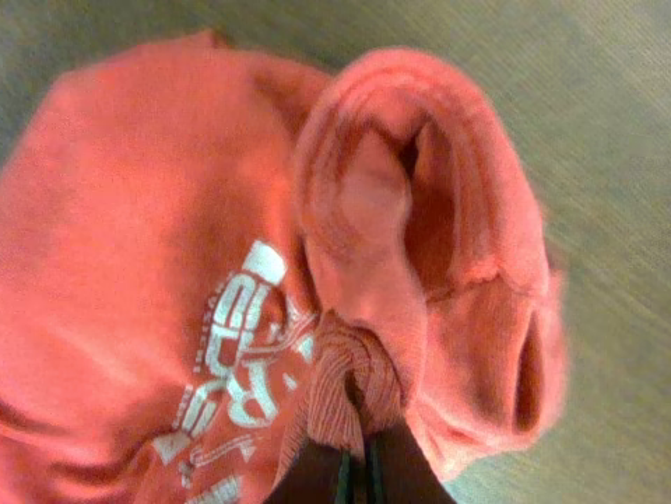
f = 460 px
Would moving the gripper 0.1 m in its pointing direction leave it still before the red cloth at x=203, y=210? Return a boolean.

false

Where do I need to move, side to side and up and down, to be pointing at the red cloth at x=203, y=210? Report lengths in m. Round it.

The in-plane displacement between the gripper axis and the red cloth at x=203, y=210 amounts to 0.05 m to the left and 0.02 m up.

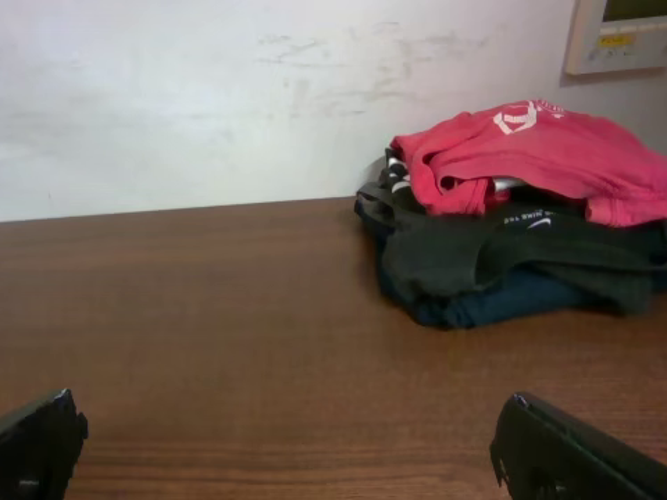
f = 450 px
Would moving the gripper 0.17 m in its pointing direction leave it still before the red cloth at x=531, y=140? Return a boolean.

true

